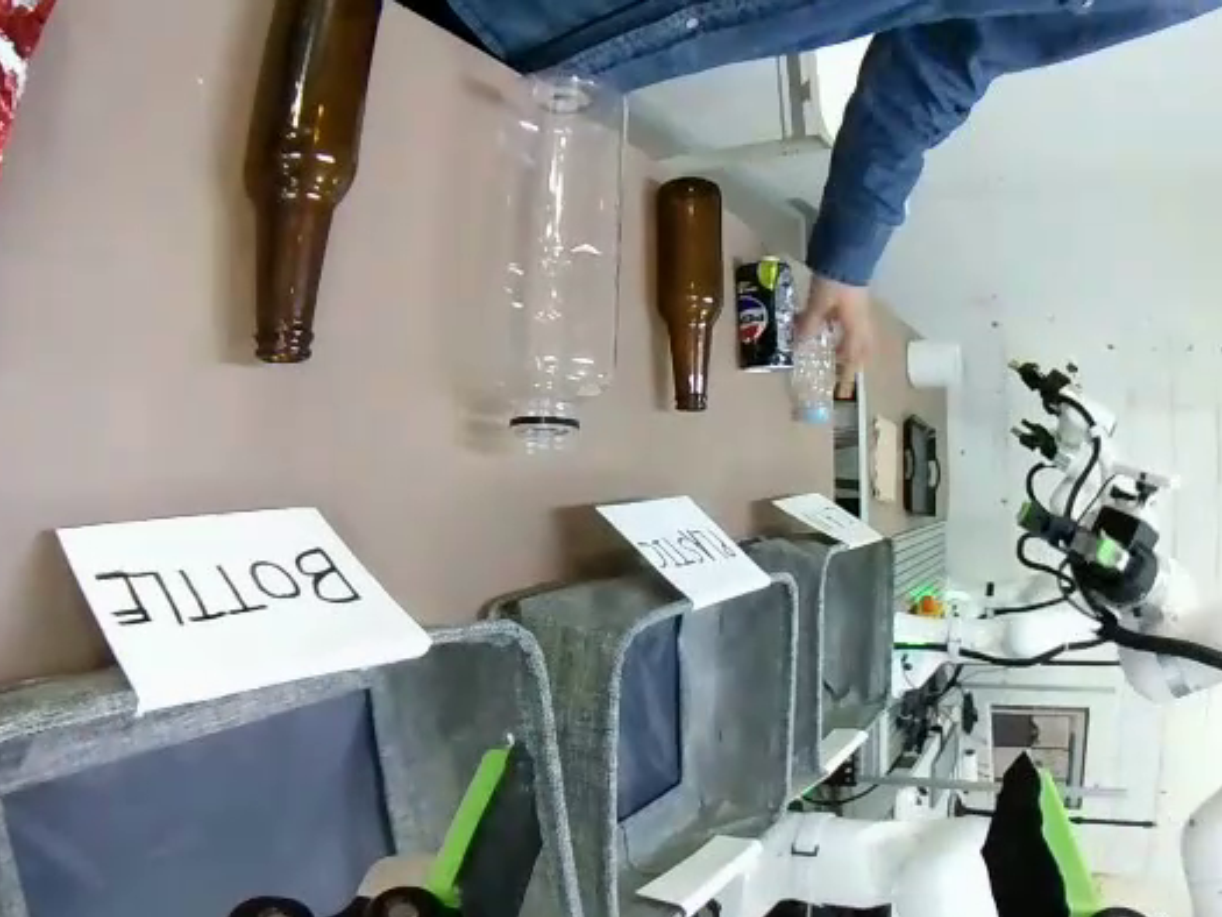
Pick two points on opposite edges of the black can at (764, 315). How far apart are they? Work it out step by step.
True size ~ 11.5 cm
Edge pixels: (764, 257), (764, 371)
Size in pixels = 371 - 257 = 114 px
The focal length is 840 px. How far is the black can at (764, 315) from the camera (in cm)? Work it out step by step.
Distance = focal length * true size / size in pixels = 840 * 11.5 / 114 = 84.7 cm
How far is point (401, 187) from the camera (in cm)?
41.6
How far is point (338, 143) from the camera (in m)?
0.32
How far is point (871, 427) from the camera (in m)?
2.01
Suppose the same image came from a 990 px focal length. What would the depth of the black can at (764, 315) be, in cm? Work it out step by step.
Distance = focal length * true size / size in pixels = 990 * 11.5 / 114 = 99.9 cm
